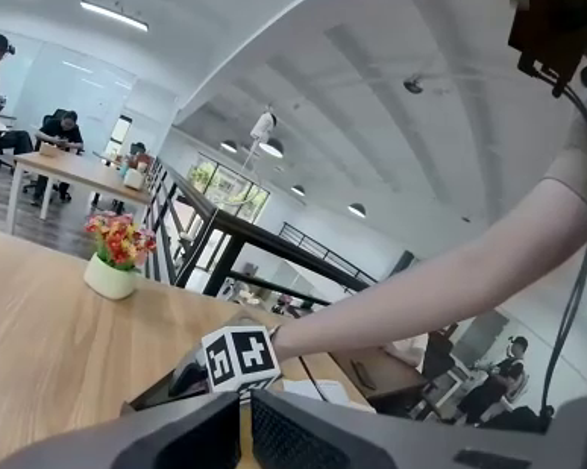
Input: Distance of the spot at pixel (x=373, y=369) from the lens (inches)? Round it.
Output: around 39 inches
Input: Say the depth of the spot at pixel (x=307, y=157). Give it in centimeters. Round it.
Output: around 678 centimeters
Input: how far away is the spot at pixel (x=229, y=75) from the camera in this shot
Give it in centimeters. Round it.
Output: around 217 centimeters
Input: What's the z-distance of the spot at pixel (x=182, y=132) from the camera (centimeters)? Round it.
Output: around 579 centimeters
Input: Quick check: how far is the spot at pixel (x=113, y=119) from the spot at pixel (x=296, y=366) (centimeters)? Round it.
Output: around 519 centimeters
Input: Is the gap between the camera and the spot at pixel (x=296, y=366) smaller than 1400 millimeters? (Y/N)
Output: Y
